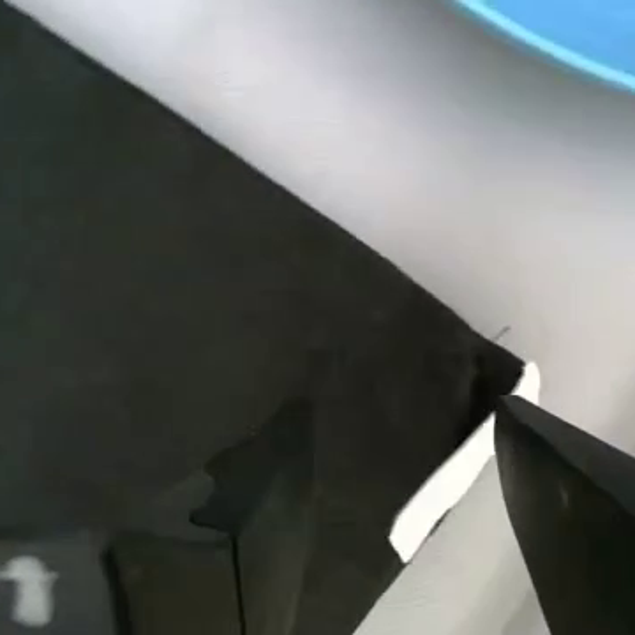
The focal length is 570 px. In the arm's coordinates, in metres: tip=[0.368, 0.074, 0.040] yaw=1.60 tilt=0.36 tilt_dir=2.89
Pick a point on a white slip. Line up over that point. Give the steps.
White slip: at (454, 480)
Spot straight below the gripper: (388, 399)
Gap right in the picture: about 0.013 m
Gap up in the picture: about -0.017 m
Picture right, in the arm's axes = (cos(yaw), sin(yaw)) = (cos(1.60), sin(1.60)) = (-0.029, 1.000)
Picture up, in the arm's axes = (-sin(yaw), cos(yaw)) = (-1.000, -0.029)
Move = gap right * picture right + gap up * picture up = 0.013 * (-0.029, 1.000) + (-0.017) * (-1.000, -0.029) = (0.017, 0.013) m
Target = tip + move = (0.368, 0.074) + (0.017, 0.013) = (0.385, 0.087) m
Distance to move = sqrt(0.017^2 + 0.013^2) = 0.021 m
Lined up before the move (within 0.02 m)? 0.021 >= 0.02, so no
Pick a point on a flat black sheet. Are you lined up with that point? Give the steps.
Flat black sheet: at (57, 302)
Spot straight below the gripper: (388, 399)
Gap right in the picture: about -0.081 m
Gap up in the picture: about 0.025 m
Picture right, in the arm's axes = (cos(yaw), sin(yaw)) = (cos(1.60), sin(1.60)) = (-0.029, 1.000)
Picture up, in the arm's axes = (-sin(yaw), cos(yaw)) = (-1.000, -0.029)
Move = gap right * picture right + gap up * picture up = -0.081 * (-0.029, 1.000) + 0.025 * (-1.000, -0.029) = (-0.023, -0.082) m
Target = tip + move = (0.368, 0.074) + (-0.023, -0.082) = (0.345, -0.008) m
Distance to move = sqrt((-0.023)^2 + (-0.082)^2) = 0.085 m
Lined up (within 0.02 m)? 0.085 >= 0.02, so no
